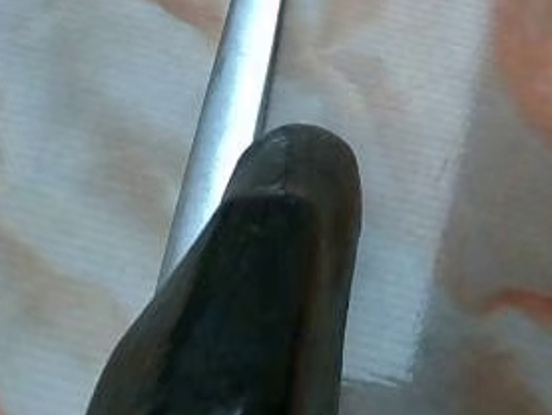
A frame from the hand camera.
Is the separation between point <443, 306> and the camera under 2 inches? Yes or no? No
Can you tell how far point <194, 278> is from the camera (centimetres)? 6.8 centimetres
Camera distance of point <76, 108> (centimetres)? 12.1 centimetres
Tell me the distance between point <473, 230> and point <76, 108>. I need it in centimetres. 6.0 centimetres
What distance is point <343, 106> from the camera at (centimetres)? 12.0 centimetres
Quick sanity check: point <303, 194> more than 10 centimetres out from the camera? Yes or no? No
